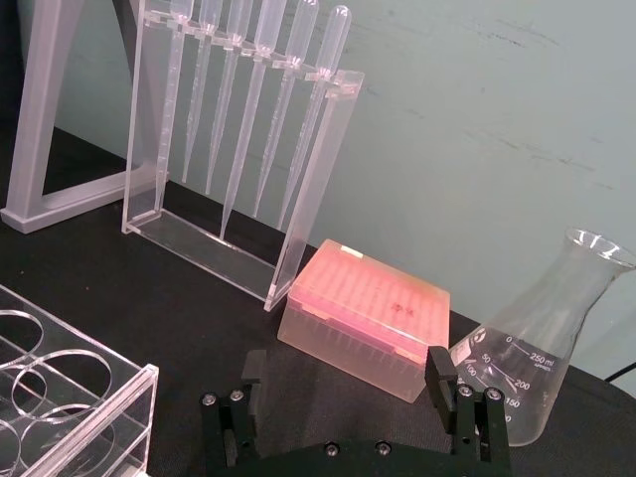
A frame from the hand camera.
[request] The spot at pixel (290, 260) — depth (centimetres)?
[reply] Its depth is about 31.8 centimetres.
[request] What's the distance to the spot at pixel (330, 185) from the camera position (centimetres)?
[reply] The spot at pixel (330, 185) sits about 71.7 centimetres away.
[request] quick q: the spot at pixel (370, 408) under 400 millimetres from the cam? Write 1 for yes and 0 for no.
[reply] 1
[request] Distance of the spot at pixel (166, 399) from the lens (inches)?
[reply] That's 9.2 inches.
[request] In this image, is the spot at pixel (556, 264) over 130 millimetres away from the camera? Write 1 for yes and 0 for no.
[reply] 1
